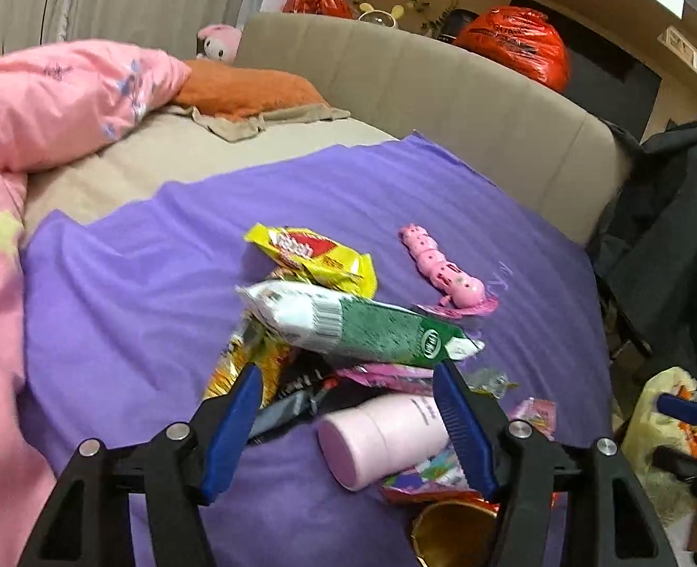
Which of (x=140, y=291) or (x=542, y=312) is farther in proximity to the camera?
(x=542, y=312)

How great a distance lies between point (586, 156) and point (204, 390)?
917mm

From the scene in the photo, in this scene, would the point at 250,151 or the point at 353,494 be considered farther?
the point at 250,151

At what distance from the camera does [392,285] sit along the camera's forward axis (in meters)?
0.33

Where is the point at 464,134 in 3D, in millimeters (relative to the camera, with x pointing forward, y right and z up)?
(774, 320, 410)

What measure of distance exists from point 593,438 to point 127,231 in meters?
0.53

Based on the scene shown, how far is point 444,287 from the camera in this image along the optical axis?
33.9cm

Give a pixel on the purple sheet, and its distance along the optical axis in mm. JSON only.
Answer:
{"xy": [139, 295], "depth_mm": 220}

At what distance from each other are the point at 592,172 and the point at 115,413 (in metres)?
0.98

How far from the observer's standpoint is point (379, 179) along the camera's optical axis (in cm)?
54.1

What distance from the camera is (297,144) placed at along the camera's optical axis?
59.7 cm

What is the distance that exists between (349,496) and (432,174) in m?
0.64

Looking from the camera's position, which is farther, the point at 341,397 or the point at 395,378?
the point at 341,397

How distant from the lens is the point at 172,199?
0.33 metres

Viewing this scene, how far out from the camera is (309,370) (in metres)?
0.21

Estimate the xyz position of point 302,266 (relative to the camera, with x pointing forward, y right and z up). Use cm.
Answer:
(26.8, -3.9, 1.4)

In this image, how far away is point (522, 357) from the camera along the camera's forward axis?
292 mm

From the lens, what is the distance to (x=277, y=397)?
0.19 meters
